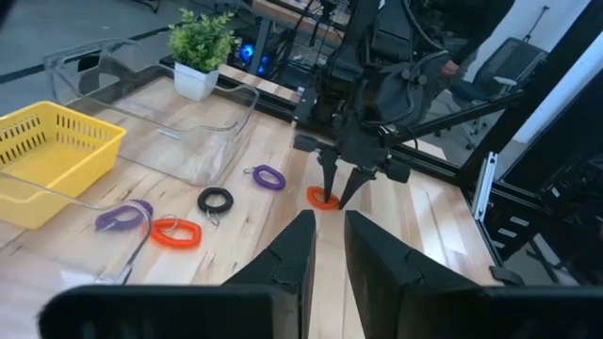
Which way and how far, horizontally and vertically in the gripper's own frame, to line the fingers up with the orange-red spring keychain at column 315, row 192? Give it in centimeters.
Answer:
Right: 0.8 cm; down: 15.7 cm
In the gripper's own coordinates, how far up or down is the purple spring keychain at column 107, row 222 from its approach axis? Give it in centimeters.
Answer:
Down: 12.2 cm
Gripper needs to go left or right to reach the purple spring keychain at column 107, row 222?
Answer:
Left
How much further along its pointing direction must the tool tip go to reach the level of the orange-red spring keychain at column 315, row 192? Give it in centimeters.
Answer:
38.8 cm
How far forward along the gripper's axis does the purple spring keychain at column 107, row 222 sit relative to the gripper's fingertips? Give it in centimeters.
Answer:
21.8 cm
